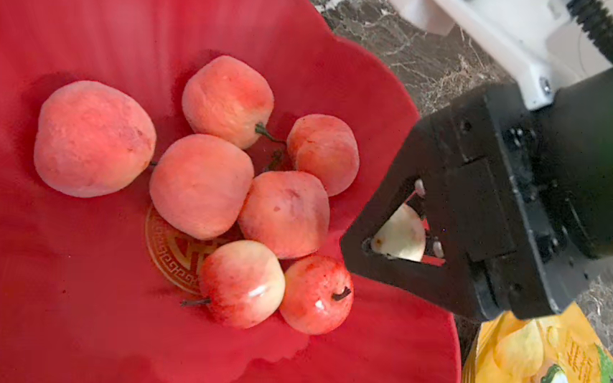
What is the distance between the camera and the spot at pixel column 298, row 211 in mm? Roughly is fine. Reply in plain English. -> Relative to the camera, the spot at pixel column 298, row 211 sits at a depth of 230 millimetres.
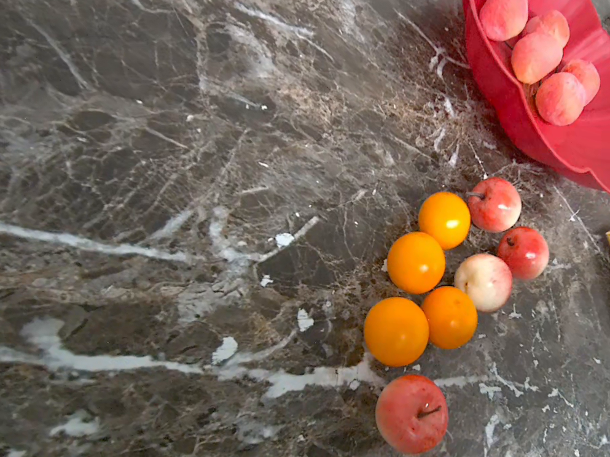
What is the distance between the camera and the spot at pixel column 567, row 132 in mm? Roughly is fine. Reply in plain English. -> Relative to the camera, the spot at pixel column 567, row 132 sits at a depth of 390 millimetres.
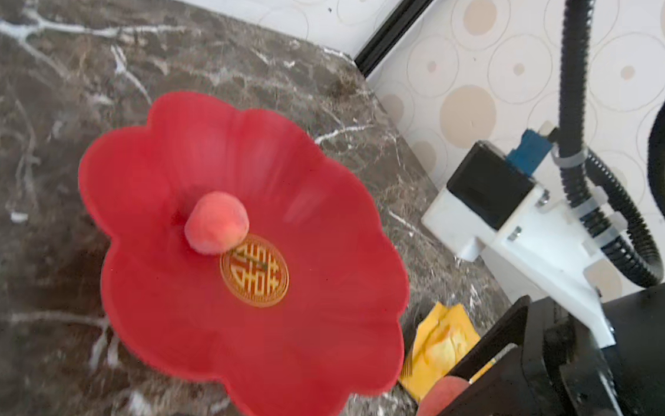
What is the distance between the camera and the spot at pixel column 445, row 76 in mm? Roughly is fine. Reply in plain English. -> Relative to the camera, the spot at pixel column 445, row 76 sits at a depth of 704 millimetres.
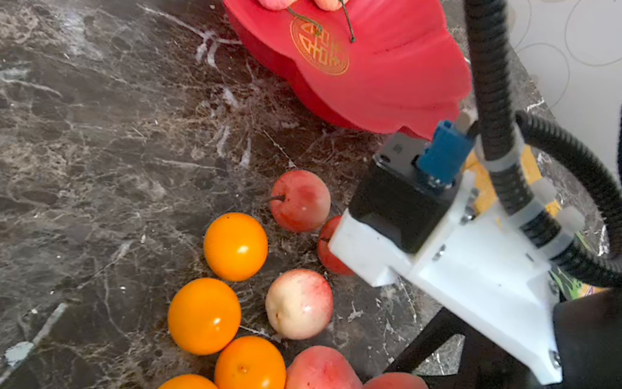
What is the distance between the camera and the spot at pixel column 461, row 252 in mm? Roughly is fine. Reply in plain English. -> Relative to the camera, the spot at pixel column 461, row 252 sits at a depth of 152 millimetres.
